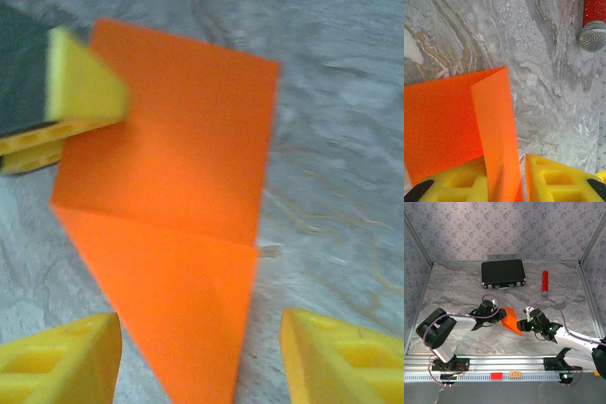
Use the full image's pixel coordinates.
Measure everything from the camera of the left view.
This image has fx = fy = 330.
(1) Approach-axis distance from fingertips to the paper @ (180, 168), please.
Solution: 7.8 cm
